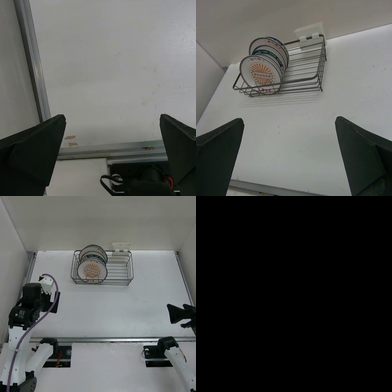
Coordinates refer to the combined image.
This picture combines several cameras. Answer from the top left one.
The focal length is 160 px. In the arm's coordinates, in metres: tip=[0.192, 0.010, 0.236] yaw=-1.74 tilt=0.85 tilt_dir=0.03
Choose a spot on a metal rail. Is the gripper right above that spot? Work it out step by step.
Metal rail: pixel (108, 149)
Where the gripper would land: (136, 100)
Gap right in the picture: about -0.070 m
Gap up in the picture: about -0.124 m
Picture right, in the arm's axes = (cos(yaw), sin(yaw)) = (cos(-1.74), sin(-1.74)) = (-0.168, -0.986)
Picture up, in the arm's axes = (-sin(yaw), cos(yaw)) = (0.986, -0.168)
Move = gap right * picture right + gap up * picture up = -0.070 * (-0.168, -0.986) + (-0.124) * (0.986, -0.168) = (-0.111, 0.090) m
Goal = tip + move = (0.192, 0.010) + (-0.111, 0.090) = (0.081, 0.100) m
Distance to move = sqrt((-0.111)^2 + 0.090^2) = 0.143 m
Lined up (within 0.02 m)? 0.143 >= 0.02, so no
